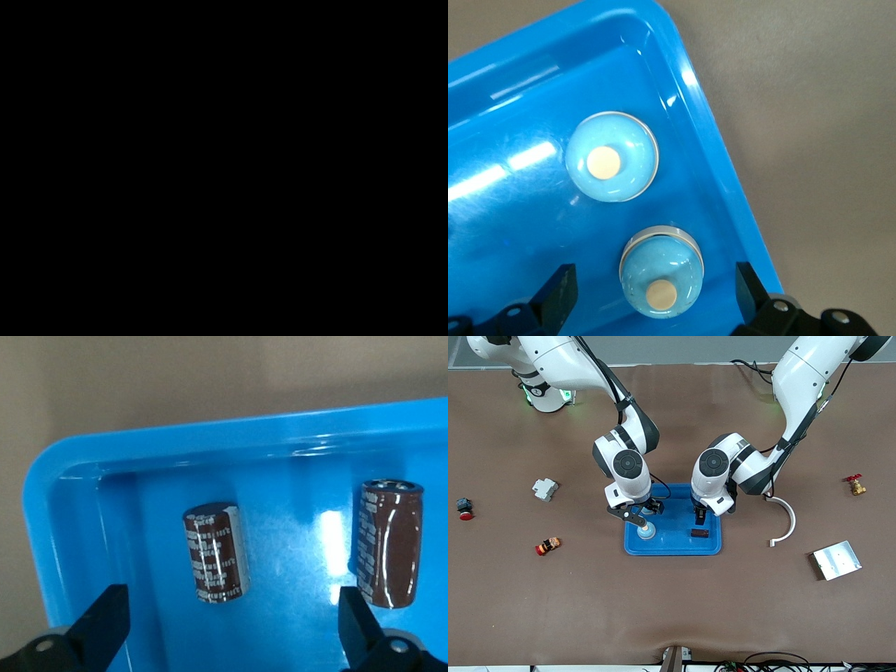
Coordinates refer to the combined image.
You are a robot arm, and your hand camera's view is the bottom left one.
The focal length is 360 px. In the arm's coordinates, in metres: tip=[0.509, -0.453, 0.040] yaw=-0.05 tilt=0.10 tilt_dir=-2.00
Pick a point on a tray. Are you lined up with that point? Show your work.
Tray: at (144, 494)
Going straight down, the gripper lands at: (237, 586)
Error right in the picture ≈ -0.053 m
Error up in the picture ≈ 0.043 m
Picture right, in the arm's axes = (cos(yaw), sin(yaw)) = (cos(-0.05), sin(-0.05)) = (0.999, -0.050)
Picture up, in the arm's axes = (-sin(yaw), cos(yaw)) = (0.050, 0.999)
Move = error right × picture right + error up × picture up = -0.053 × (0.999, -0.050) + 0.043 × (0.050, 0.999) = (-0.051, 0.046) m
Goal = tip + move = (0.509, -0.453) + (-0.051, 0.046) = (0.458, -0.407) m
Length of the move = √((-0.051)² + 0.046²) = 0.069 m
Lined up (within 0.02 m)? 0.069 ≥ 0.02, so no
